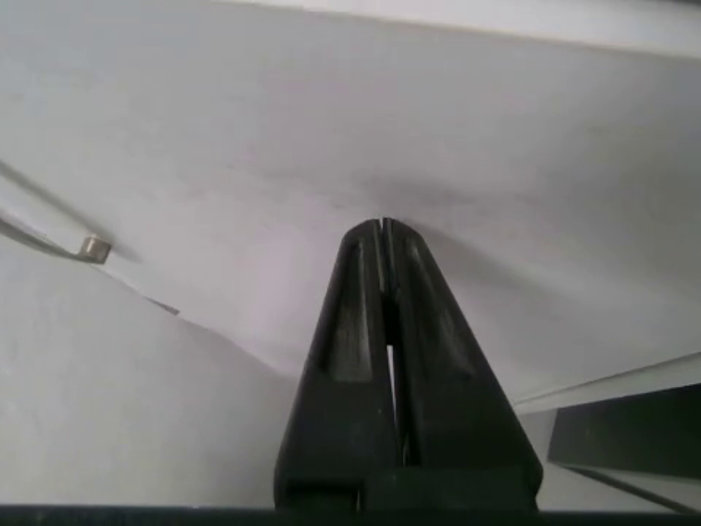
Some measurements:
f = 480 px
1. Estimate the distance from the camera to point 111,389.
The depth at point 111,389 is 0.972m.
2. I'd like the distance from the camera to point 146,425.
Judging by eye, point 146,425 is 0.946m from the camera.
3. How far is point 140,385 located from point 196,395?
The estimated distance from point 196,395 to point 140,385 is 0.121m.
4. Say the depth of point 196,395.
Seen from the camera, point 196,395 lies at a depth of 0.950m.
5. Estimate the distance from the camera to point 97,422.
In this image, the depth of point 97,422 is roughly 0.957m.
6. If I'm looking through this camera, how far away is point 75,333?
Relative to the camera, point 75,333 sits at a depth of 1.013m.
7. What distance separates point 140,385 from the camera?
Looking through the camera, point 140,385 is about 0.968m away.
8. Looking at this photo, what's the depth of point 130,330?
The depth of point 130,330 is 1.002m.
